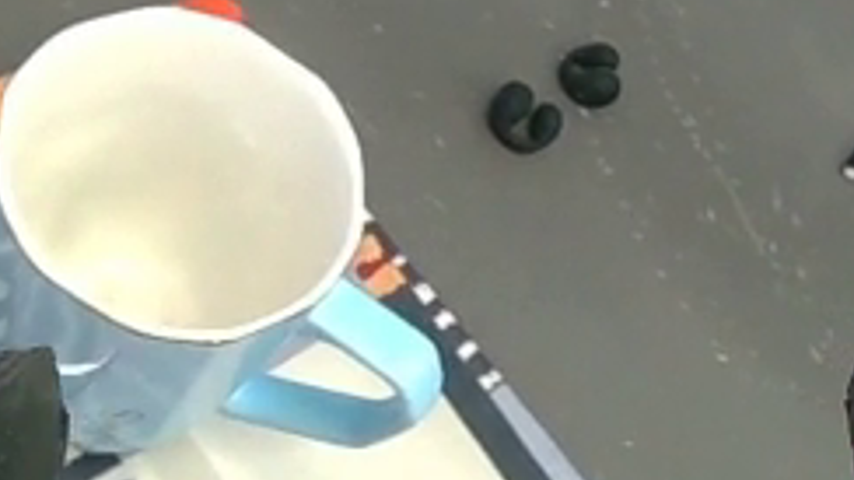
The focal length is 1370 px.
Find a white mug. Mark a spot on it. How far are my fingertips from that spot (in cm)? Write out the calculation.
Where the fingertips would meet: at (450, 381), depth ≈ 14.9 cm
White mug: at (169, 218), depth ≈ 29.6 cm
Ahead = object depth − fingertip depth = 29.6 − 14.9 = 14.7 cm
Right of the fingertips ≈ -6.0 cm
Down from the fingertips ≈ -1.6 cm
Distance = √(ahead² + right² + down²) = √(14.7² + (-6.0)² + (-1.6)²) = 16.0 cm
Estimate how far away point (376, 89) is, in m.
0.47
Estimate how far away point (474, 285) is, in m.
0.45
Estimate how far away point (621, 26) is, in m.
0.54
